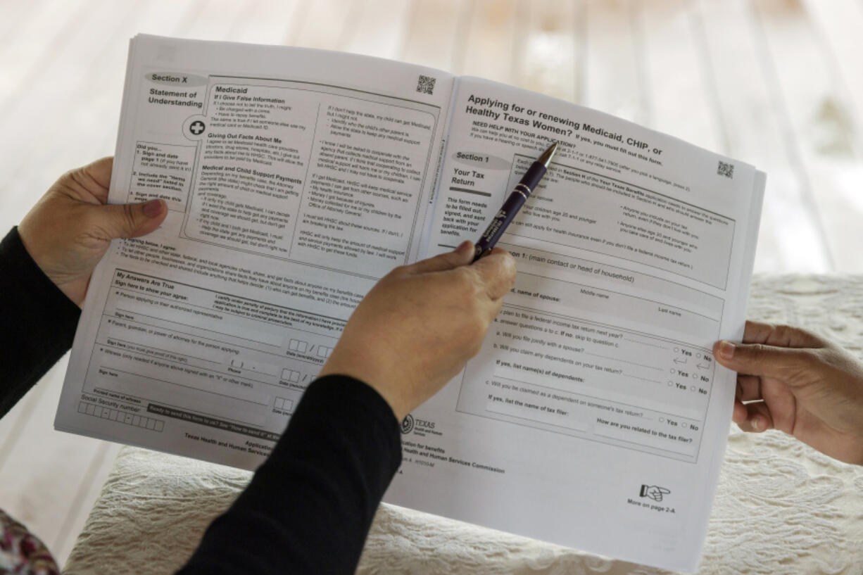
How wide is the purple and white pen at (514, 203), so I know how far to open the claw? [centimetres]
1.1 centimetres
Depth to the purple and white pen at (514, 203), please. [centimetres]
65.7 centimetres
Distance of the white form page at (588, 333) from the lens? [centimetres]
67.0 centimetres
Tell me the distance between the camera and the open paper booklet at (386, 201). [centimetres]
67.5 centimetres
